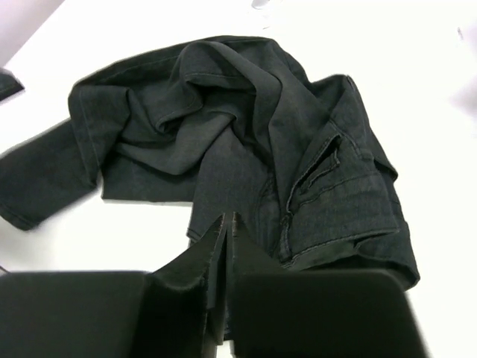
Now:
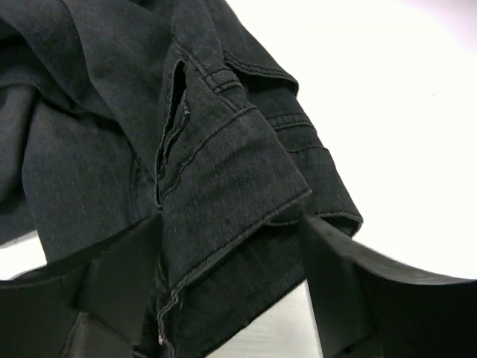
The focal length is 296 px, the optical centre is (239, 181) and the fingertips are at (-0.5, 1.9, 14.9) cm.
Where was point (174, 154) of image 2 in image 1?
[320, 182]
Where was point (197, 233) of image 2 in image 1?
[322, 228]
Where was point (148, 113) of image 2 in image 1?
[292, 157]
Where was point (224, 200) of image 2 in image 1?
[345, 215]
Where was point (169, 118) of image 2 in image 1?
[315, 163]
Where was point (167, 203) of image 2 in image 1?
[304, 208]
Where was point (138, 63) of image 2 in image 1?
[301, 126]
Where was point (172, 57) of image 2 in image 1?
[330, 131]
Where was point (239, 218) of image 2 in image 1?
[353, 227]
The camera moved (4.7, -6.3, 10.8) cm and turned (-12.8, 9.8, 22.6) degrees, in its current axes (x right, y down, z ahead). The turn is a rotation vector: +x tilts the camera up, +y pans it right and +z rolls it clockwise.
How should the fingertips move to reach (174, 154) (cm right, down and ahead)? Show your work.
Same point in image 1: (320, 182)
Lens distortion: small
With the camera's turn undone = (320, 182) rotated by (12.8, -9.8, -22.6) degrees = (252, 95)
Parallax in x = 252 − 174 = 78 px
Pixels from centre = 252 − 239 = 13 px
Depth = (focal length × move right − pixels from centre × move ahead) ÷ parallax = (296 × 4.7 − 13 × 10.8) ÷ 78 = (1391.2 − 140.4) ÷ 78 = 1250.8 ÷ 78 = 16.0 cm
Right of the camera = (x − centre x) × depth ÷ focal length = (174 − 239) × 16.0 ÷ 296 = -3.5 cm
Down from the camera = (y − centre y) × depth ÷ focal length = (154 − 181) × 16.0 ÷ 296 = -1.5 cm
From the fingertips = (right, down, depth) − fingertips = (-3.5, -1.5, 16.0) − (-0.5, 1.9, 14.9) = (-3.0, -3.4, 1.1) cm
Is that point where the fingertips would close? no
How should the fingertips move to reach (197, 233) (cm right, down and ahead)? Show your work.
Same point in image 1: (322, 228)
Lens distortion: small
With the camera's turn undone = (322, 228) rotated by (12.8, -9.8, -22.6) degrees = (269, 138)
Parallax in y = 138 − 233 = -95 px
Pixels from centre = 138 − 181 = -43 px
Depth = (focal length × move down − pixels from centre × move ahead) ÷ parallax = (296 × (-6.3) − (-43) × 10.8) ÷ (-95) = (-1864.8 − (-464.4)) ÷ (-95) = -1400.4 ÷ (-95) = 14.7 cm
Right of the camera = (x − centre x) × depth ÷ focal length = (197 − 239) × 14.7 ÷ 296 = -2.1 cm
Down from the camera = (y − centre y) × depth ÷ focal length = (233 − 181) × 14.7 ÷ 296 = 2.6 cm
From the fingertips = (right, down, depth) − fingertips = (-2.1, 2.6, 14.7) − (-0.5, 1.9, 14.9) = (-1.6, 0.7, -0.2) cm
Is that point where the fingertips would close? yes
